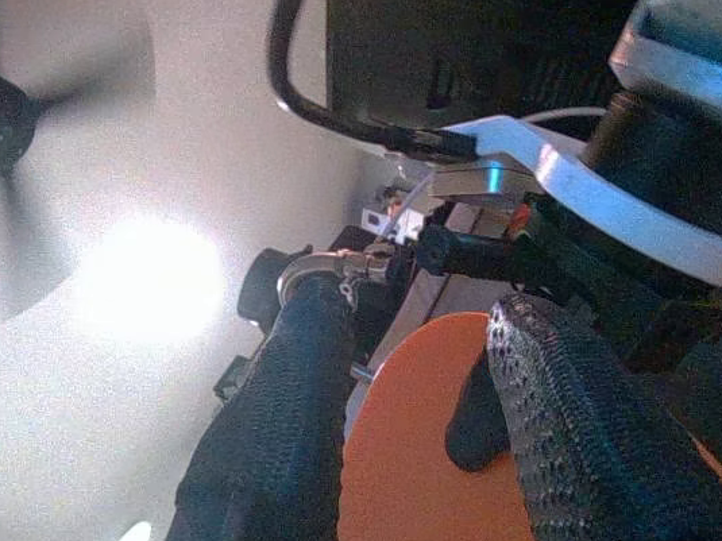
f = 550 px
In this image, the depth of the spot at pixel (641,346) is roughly 13.4 cm.
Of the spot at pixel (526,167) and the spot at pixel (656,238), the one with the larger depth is the spot at pixel (526,167).
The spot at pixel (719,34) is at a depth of 11.9 cm.
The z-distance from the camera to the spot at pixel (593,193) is 13.3 cm.
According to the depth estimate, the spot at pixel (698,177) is 12.9 cm from the camera.
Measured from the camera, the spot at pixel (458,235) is 15.0 cm away.
